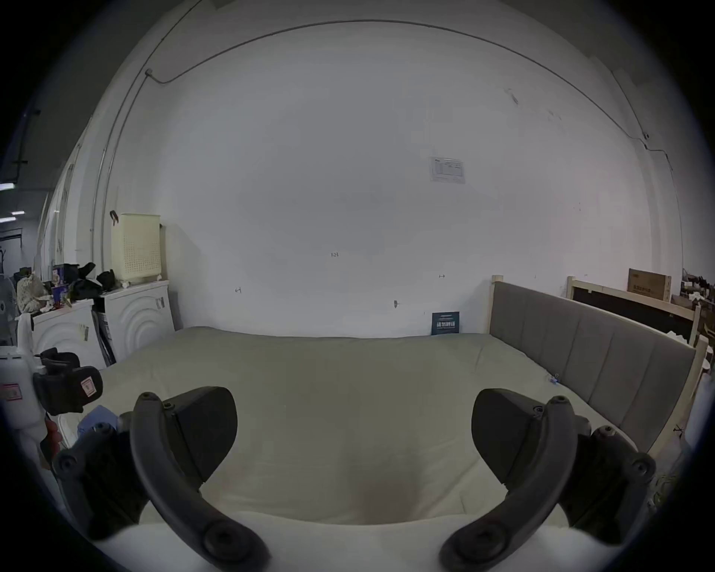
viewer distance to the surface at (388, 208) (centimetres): 109.9
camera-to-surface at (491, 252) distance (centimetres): 109.6
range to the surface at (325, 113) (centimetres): 102.1
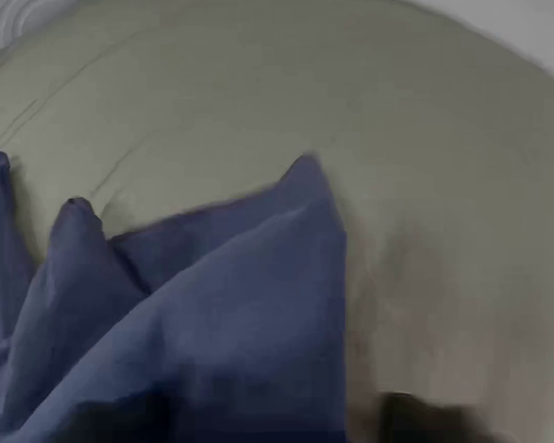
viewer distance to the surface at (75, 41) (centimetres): 36.8
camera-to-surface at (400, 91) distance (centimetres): 22.1
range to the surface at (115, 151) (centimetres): 18.2
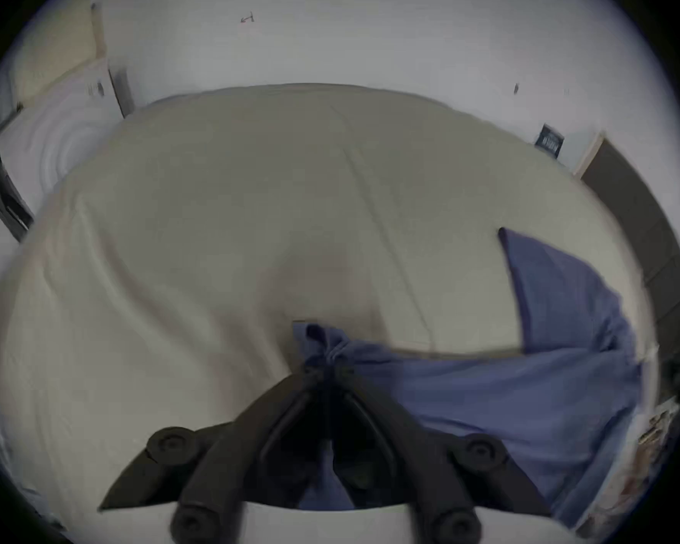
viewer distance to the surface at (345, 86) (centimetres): 54.4
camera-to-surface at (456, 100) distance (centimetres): 59.0
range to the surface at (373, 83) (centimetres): 58.6
